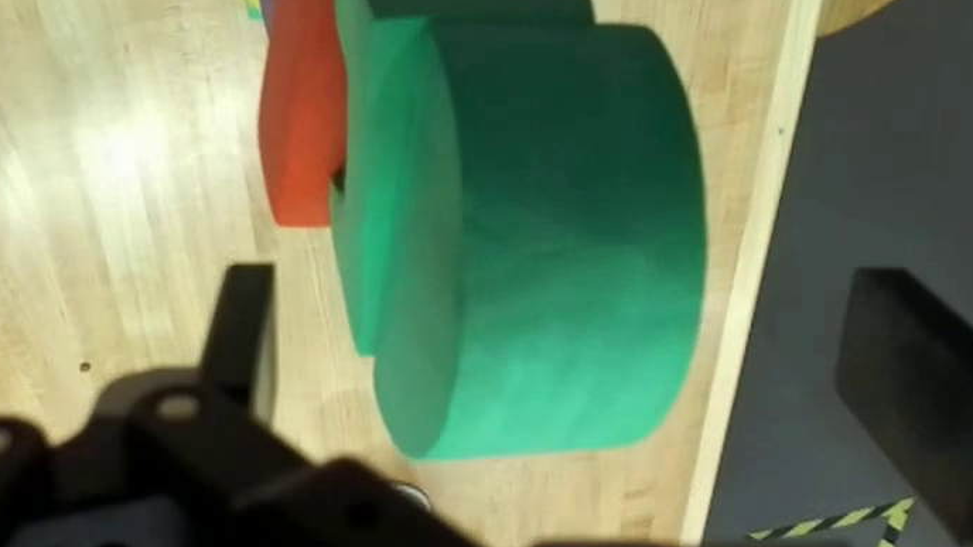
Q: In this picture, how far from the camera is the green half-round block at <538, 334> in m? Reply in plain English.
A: Estimated at 0.150 m.
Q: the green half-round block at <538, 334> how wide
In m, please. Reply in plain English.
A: About 0.049 m.
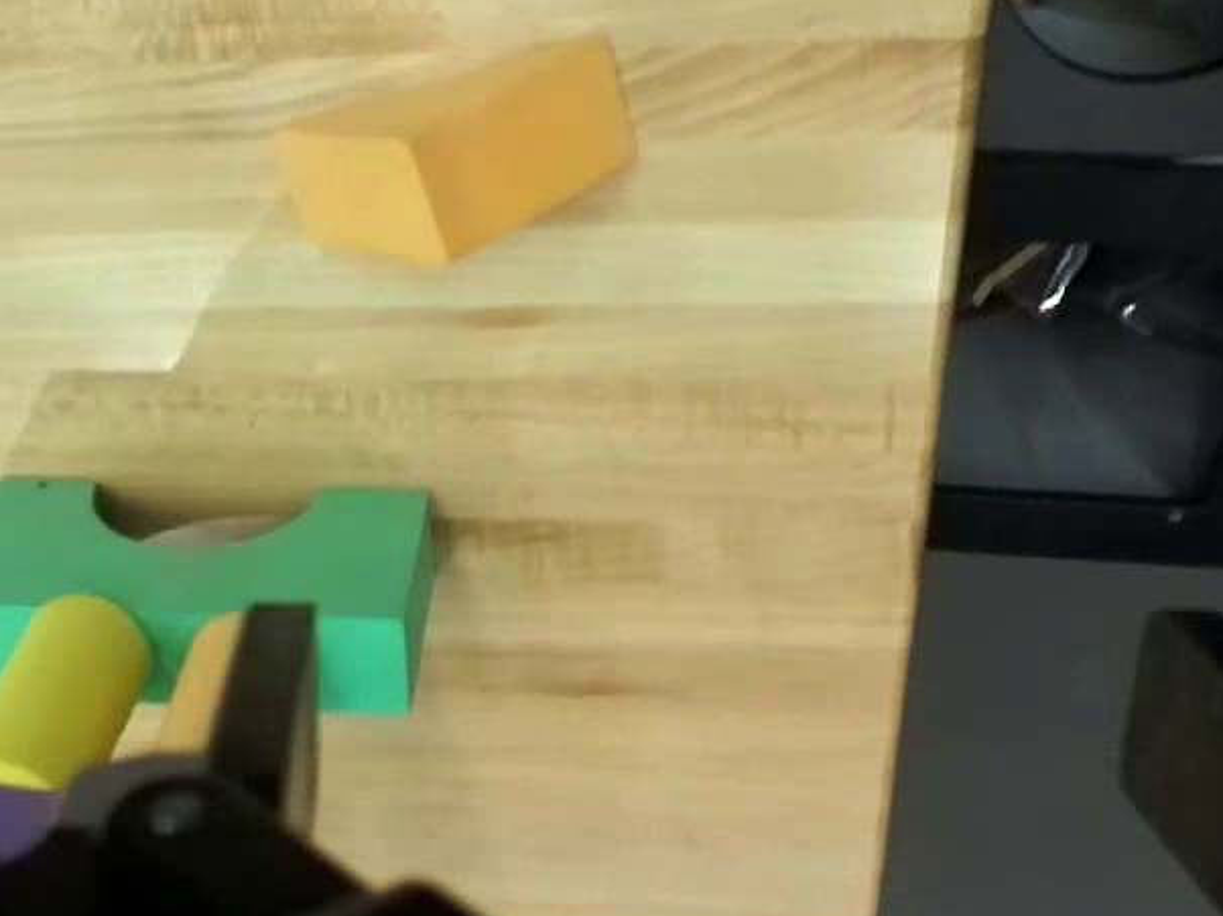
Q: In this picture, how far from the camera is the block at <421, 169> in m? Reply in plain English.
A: Estimated at 0.394 m.
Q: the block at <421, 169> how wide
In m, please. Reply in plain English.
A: About 0.049 m.
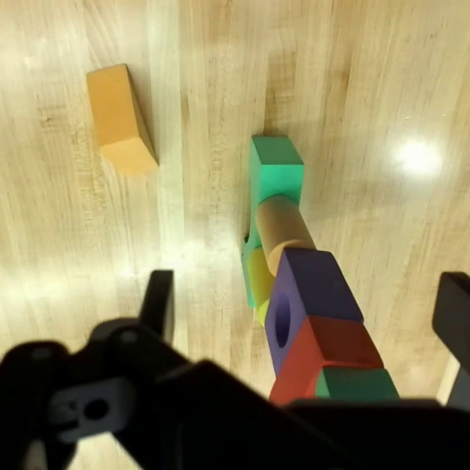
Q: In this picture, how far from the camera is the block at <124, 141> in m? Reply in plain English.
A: Estimated at 0.407 m.
